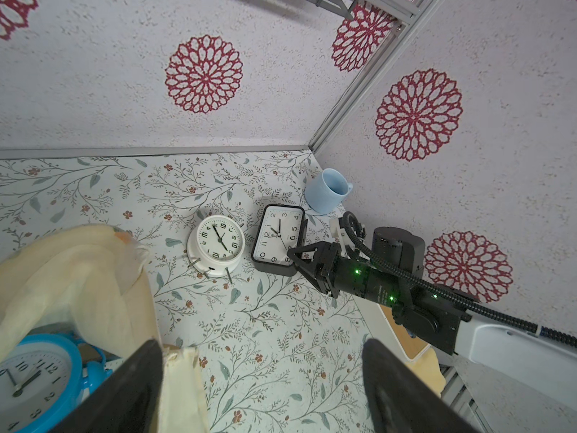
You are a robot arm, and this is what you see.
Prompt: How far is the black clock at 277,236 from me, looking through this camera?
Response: 21.5in

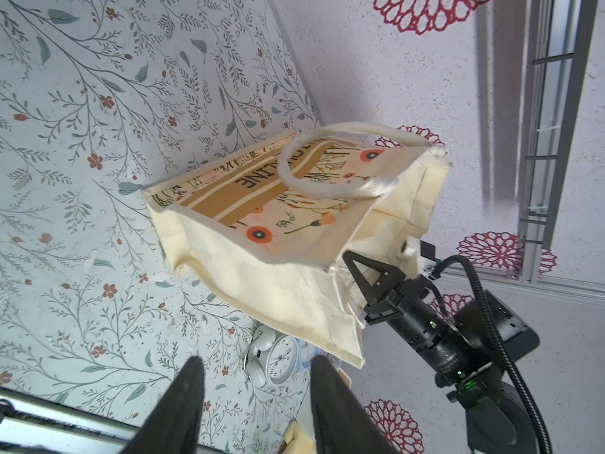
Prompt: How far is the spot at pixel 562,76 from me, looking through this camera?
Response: 17.8in

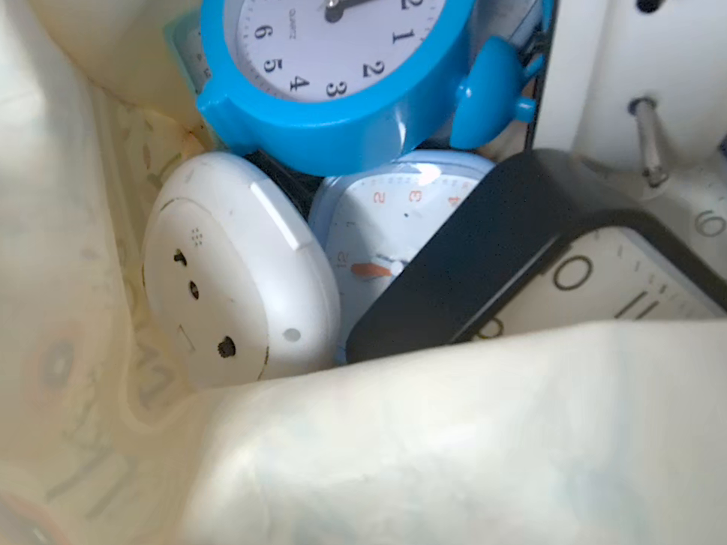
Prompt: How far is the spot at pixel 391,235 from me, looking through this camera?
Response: 7.2in

